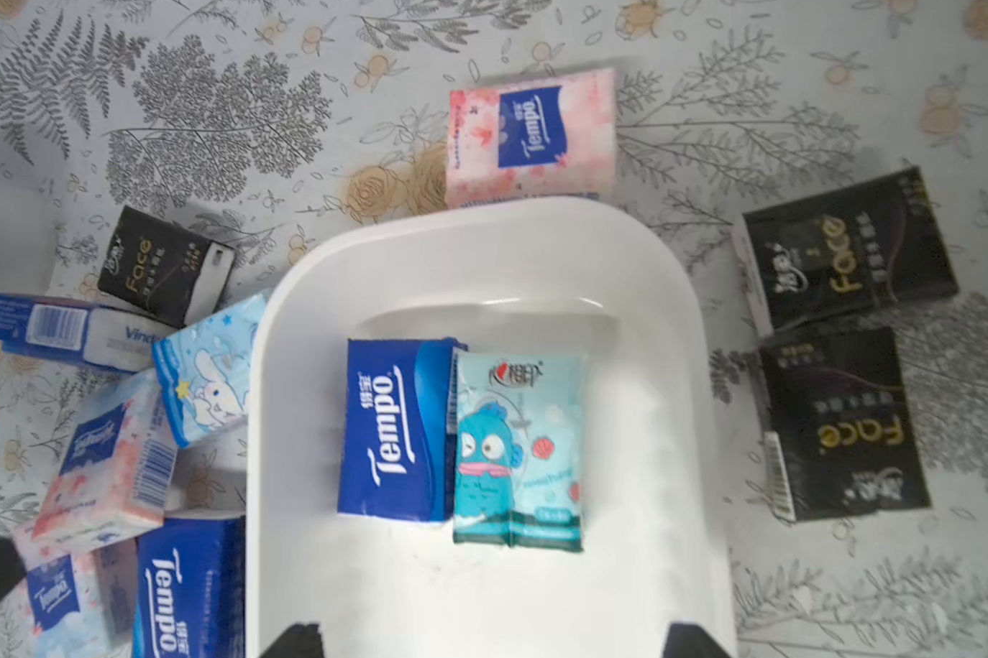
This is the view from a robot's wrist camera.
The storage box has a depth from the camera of 19 centimetres.
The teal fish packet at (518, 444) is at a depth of 19 centimetres.
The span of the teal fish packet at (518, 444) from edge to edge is 5 centimetres.
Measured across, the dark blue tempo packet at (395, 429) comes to 5 centimetres.
